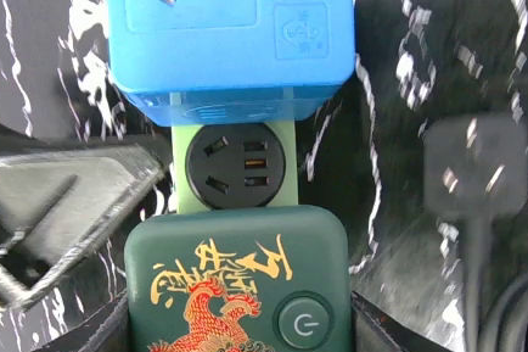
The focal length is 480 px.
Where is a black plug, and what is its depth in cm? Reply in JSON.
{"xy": [476, 167], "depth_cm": 18.7}
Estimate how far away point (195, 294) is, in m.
0.119
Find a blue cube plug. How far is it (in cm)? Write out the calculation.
Pixel: (232, 32)
Edge pixels: (111, 33), (353, 33)
Apparent size = 353 - 111 = 242 px
True size ≈ 5.6 cm
Distance from the camera = focal length * true size / apparent size = 480 * 5.6 / 242 = 11.1 cm
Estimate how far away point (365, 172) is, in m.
0.207
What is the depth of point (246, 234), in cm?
11.8
